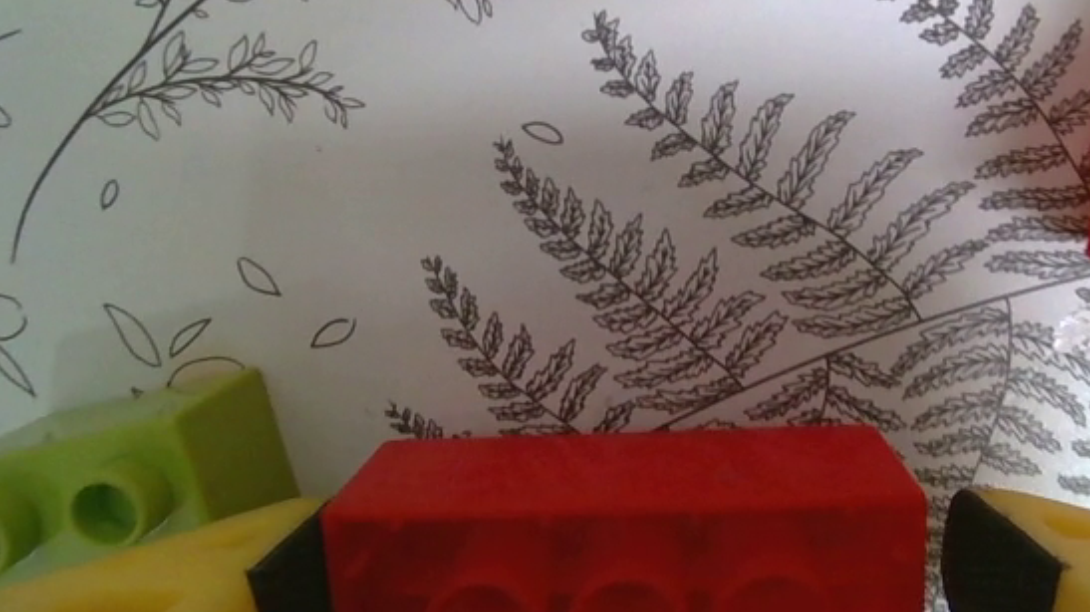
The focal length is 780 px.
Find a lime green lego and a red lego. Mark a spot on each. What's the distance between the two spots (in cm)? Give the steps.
Lime green lego: pixel (96, 481), depth: about 8.3 cm
Red lego: pixel (658, 577), depth: about 7.6 cm
Gap in the image plane: about 6.1 cm
Depth gap = 8.3 - 7.6 = 0.7 cm
Distance = sqrt(gap in the image plane^2 + depth gap^2) = sqrt(6.1^2 + 0.7^2) = 6.1 cm
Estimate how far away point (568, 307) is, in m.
0.10
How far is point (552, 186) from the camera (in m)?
0.10
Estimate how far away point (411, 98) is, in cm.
9.9
